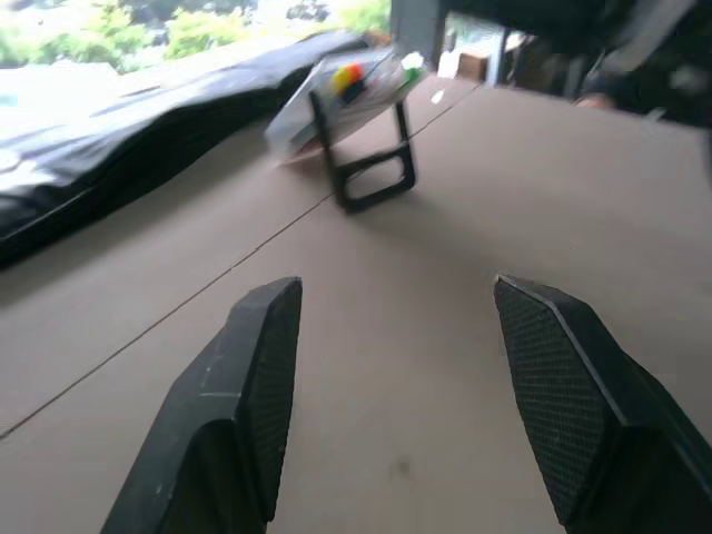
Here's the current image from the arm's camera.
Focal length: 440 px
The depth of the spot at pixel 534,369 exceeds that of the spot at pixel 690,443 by 2.6 centimetres.
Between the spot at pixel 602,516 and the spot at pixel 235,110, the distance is 41.2 centimetres.
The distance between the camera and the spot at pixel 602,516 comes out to 6.4 centimetres.
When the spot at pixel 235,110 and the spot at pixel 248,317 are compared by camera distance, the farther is the spot at pixel 235,110.
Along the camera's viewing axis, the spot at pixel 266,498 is 6.9 centimetres out.
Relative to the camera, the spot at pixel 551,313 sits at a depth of 7.7 centimetres.
